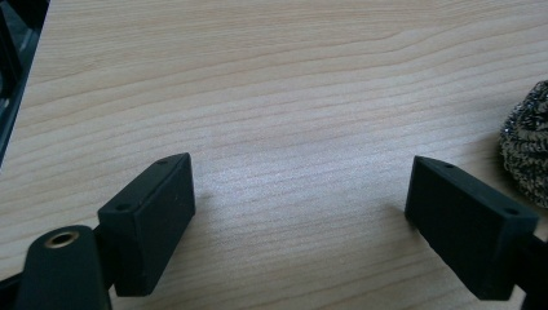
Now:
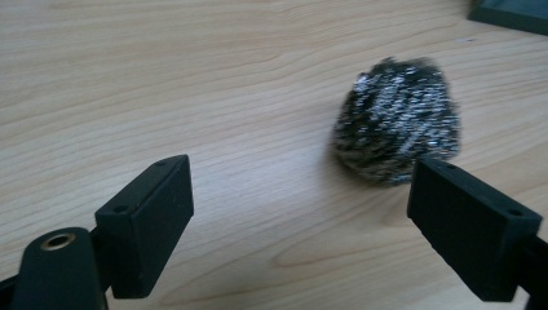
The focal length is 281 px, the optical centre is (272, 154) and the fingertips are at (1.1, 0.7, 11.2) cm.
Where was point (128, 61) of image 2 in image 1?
[208, 29]
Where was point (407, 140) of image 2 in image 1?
out of view
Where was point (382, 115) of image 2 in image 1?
out of view
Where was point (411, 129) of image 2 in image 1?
out of view
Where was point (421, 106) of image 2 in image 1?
out of view
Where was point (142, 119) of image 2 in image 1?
[226, 103]
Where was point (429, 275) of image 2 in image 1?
out of view
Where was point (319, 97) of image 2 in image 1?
[460, 91]
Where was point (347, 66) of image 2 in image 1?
[492, 51]
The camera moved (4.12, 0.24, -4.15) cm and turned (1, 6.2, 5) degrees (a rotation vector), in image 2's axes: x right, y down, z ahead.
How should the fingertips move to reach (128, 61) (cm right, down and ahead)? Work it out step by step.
In image 1: (208, 29)
Lens distortion: small
With the camera's turn undone = (208, 29) rotated by (-1, -6.2, -5) degrees = (165, 38)
Parallax in x = 165 - 128 = 37 px
Pixels from centre = 165 - 272 = -107 px
Depth = (focal length * move right - pixels from centre * move ahead) / parallax = (281 * 4.12 - (-107) * (-4.15)) / 37 = (1157.72 - 444.05) / 37 = 713.67 / 37 = 19.3 cm
Right of the camera: about -10.0 cm
Down from the camera: about -6.5 cm
Offset = (right, down, depth) - fingertips = (-10.0, -6.5, 19.3) - (1.1, 0.7, 11.2) = (-11.1, -7.2, 8.1) cm
Would the fingertips close on that exact spot? no
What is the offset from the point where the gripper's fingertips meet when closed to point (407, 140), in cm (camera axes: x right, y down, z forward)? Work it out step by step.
In image 1: out of view, so can't triangulate
Depth by eye: about 12.0 cm
Right of the camera = (x - centre x) * depth / focal length = (407 - 272) * 12.0 / 281 = 5.8 cm
Down from the camera = (y - centre y) * depth / focal length = (140 - 154) * 12.0 / 281 = -0.6 cm
Offset = (right, down, depth) - fingertips = (5.8, -0.6, 12.0) - (1.1, 0.7, 11.2) = (4.7, -1.3, 0.8) cm
Would the fingertips close on that exact spot? maybe
